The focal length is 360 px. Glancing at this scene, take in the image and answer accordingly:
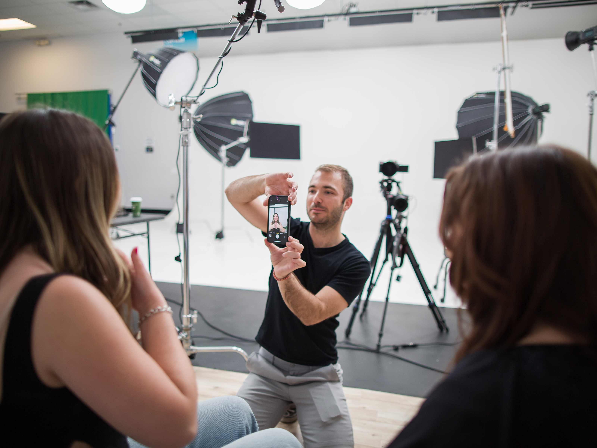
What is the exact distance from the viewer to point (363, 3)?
487 centimetres

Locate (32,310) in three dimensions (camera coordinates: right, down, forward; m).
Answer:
(-0.34, 0.11, 0.46)

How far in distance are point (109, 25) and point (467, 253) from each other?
299 inches

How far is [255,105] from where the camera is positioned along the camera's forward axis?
256 inches

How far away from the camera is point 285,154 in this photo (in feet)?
9.46

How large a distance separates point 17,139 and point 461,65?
21.1 ft

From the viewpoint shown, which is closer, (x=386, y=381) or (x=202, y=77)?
(x=386, y=381)

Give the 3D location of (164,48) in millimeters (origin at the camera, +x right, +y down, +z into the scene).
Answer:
(-910, -1195, 2443)

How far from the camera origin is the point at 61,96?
7.41 meters

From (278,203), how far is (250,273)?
2675 millimetres

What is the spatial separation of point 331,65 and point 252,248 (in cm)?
347

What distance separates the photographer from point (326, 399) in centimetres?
130

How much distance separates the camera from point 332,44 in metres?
6.01

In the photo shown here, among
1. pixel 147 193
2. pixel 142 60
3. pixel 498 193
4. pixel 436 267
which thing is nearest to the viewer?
pixel 498 193

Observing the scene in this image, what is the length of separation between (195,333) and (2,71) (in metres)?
7.50

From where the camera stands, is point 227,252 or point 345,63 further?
point 345,63

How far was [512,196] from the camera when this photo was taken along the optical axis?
18.0 inches

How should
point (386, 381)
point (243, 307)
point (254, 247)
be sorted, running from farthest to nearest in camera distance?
point (254, 247) → point (243, 307) → point (386, 381)

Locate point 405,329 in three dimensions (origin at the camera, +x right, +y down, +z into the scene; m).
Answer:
(0.75, 0.73, 2.50)

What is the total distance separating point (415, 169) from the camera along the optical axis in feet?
19.7

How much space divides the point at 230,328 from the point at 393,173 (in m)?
1.49

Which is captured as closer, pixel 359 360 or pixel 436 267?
pixel 359 360

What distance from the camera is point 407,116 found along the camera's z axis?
19.5 ft
